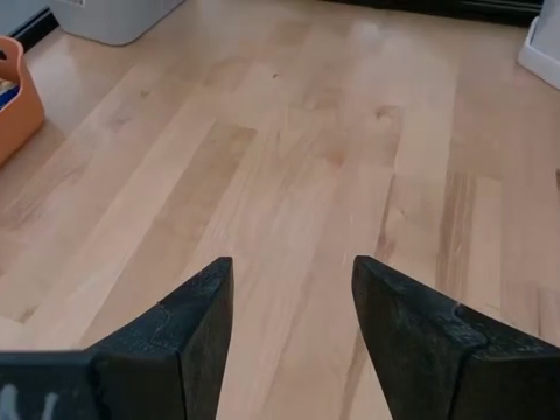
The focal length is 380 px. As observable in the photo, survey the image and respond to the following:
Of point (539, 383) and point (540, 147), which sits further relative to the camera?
point (540, 147)

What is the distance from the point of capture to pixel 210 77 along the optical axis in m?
0.445

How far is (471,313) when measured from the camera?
0.238ft

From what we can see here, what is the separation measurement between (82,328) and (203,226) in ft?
0.394

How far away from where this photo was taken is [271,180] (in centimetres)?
35.2

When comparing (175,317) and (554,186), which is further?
(554,186)

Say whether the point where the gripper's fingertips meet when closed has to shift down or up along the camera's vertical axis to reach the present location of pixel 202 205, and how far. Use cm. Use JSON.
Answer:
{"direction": "up", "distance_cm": 2.4}

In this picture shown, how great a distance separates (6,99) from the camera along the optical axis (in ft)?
1.139

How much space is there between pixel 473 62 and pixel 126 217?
427 millimetres

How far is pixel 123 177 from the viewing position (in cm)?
35.4

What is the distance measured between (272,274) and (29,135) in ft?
0.980

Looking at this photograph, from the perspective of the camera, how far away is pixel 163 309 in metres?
0.071

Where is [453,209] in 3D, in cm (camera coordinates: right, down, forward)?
(14.8, 0.0, 33.1)

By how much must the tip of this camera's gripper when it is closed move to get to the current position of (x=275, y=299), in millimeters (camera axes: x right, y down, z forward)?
(-8, 47, 172)

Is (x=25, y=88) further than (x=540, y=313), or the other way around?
(x=25, y=88)

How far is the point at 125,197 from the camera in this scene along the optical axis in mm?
339

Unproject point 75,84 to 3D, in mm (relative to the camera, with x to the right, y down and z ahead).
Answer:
(-246, -151, 440)

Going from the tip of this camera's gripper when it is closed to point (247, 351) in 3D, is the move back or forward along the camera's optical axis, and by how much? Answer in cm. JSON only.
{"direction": "forward", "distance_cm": 14.9}

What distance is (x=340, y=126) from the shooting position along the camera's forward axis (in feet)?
1.294

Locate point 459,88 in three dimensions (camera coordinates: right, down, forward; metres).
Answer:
(0.199, -0.136, 0.430)

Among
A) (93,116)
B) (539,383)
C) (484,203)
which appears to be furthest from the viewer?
(93,116)

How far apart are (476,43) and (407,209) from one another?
0.941 ft

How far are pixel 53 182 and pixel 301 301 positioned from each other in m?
0.261

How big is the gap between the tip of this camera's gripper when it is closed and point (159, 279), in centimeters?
21.0

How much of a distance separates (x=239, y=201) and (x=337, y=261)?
0.101 meters

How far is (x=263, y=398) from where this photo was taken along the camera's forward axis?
24.1 centimetres

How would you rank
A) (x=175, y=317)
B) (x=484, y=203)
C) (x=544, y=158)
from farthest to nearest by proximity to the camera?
(x=544, y=158) > (x=484, y=203) > (x=175, y=317)
